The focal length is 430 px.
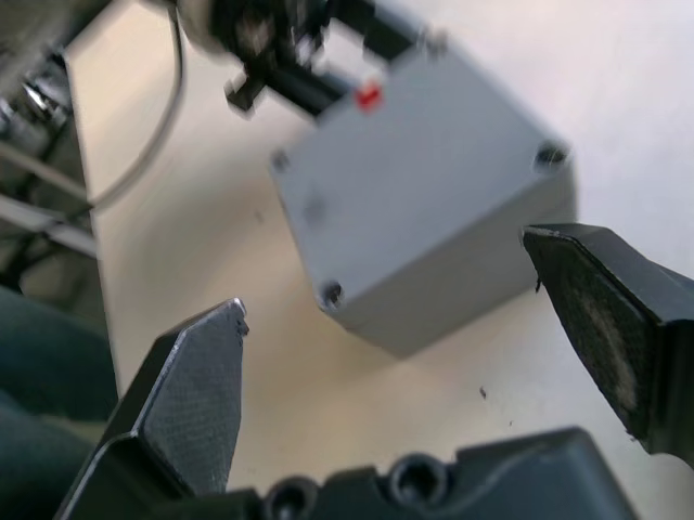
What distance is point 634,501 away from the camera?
0.447ft

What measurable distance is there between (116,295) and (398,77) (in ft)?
0.780

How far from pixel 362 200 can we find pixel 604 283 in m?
0.081

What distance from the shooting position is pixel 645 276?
0.067 metres

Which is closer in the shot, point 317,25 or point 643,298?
point 643,298

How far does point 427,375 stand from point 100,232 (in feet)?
0.922

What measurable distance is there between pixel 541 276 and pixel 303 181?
0.091 meters

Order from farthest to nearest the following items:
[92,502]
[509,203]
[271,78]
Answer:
1. [271,78]
2. [509,203]
3. [92,502]

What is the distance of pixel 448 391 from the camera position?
156 millimetres

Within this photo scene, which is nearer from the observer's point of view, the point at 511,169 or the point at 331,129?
the point at 511,169

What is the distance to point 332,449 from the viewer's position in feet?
0.544

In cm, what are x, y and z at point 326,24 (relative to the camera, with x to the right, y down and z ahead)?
(-0.9, -11.3, 20.5)

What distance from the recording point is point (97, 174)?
0.376 meters

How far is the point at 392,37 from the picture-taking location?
7.97 inches

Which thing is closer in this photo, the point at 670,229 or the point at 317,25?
the point at 670,229

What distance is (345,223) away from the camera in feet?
0.452

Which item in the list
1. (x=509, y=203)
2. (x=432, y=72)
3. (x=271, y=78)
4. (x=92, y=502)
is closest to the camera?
(x=92, y=502)

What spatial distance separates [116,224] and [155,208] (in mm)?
41

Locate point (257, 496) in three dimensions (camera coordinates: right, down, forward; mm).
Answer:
(-12, 33, 58)

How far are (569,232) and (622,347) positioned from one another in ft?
0.081

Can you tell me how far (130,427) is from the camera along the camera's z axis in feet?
0.213

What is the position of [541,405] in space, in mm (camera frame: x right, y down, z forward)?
(66, 50, 141)

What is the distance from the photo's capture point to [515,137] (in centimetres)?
11.9
